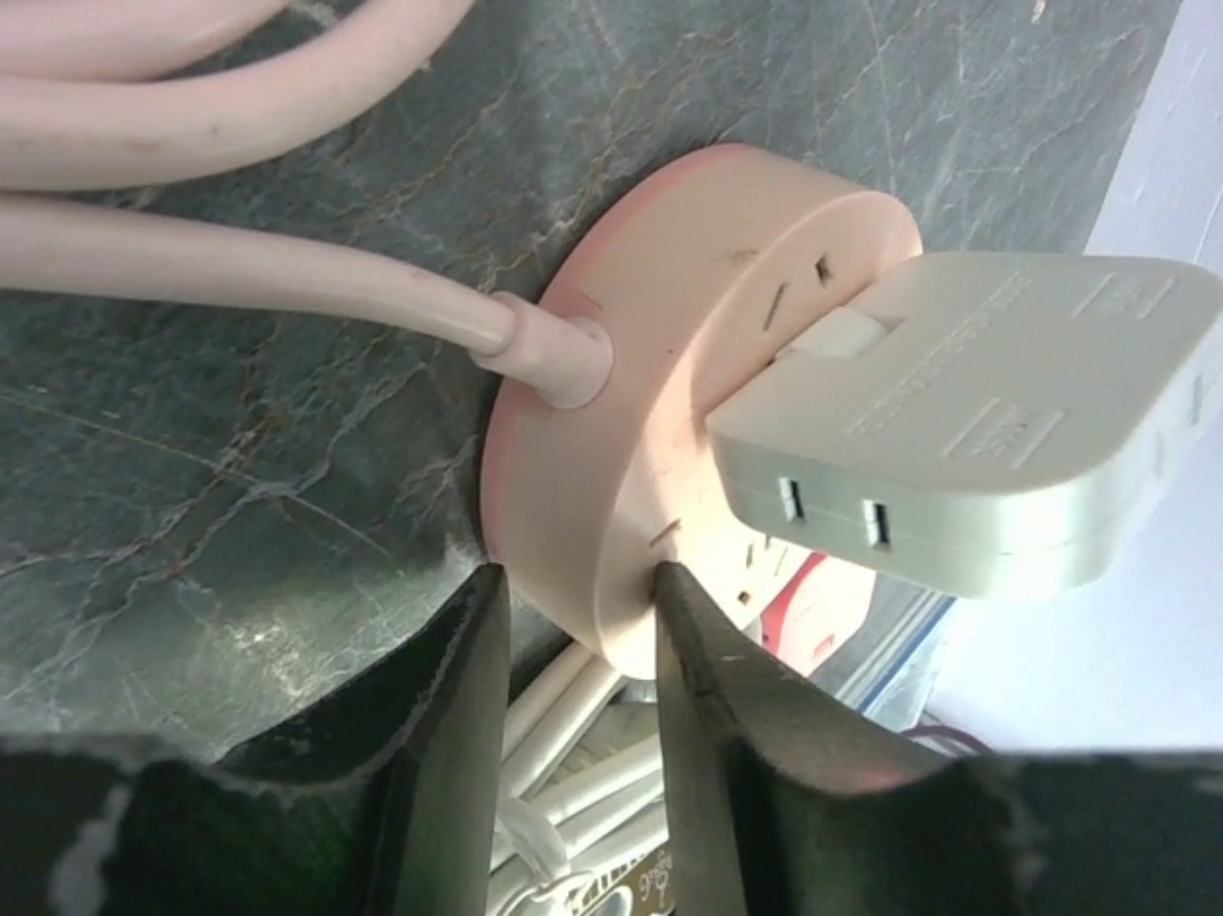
Edge to edge, the white adapter spans 6.7 centimeters.
Measured from the camera, the white adapter is 10.7 centimeters away.
